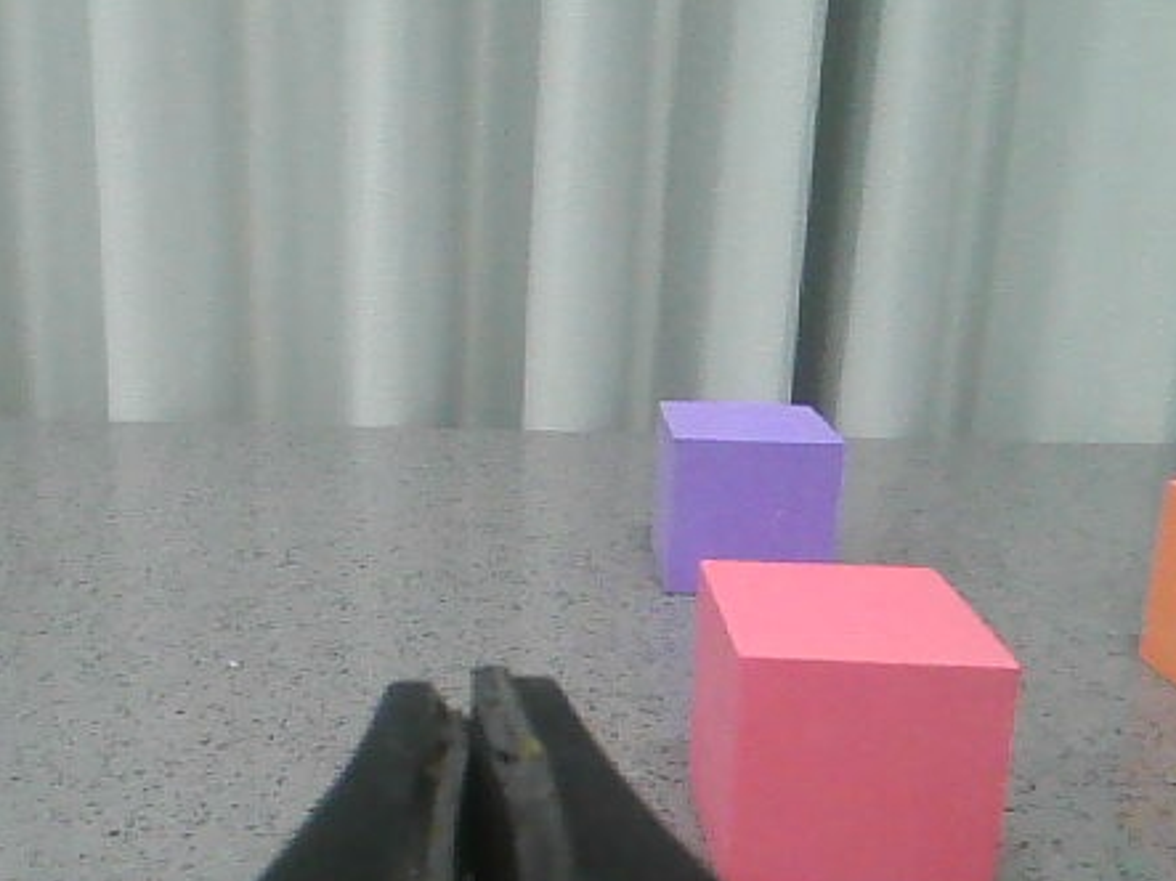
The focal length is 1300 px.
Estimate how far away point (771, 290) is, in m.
0.699
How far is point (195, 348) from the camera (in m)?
0.731
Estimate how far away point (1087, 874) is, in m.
0.311
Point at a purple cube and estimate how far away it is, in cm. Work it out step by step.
Position in the image: (747, 473)
Opposite edges: (659, 496), (837, 496)
Apparent size = 837 - 659 = 178 px
Physical size: about 6.3 cm
Distance from the camera = focal length * physical size / apparent size = 1300 * 6.3 / 178 = 46.0 cm
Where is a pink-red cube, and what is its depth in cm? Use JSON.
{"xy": [853, 688], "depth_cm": 28.1}
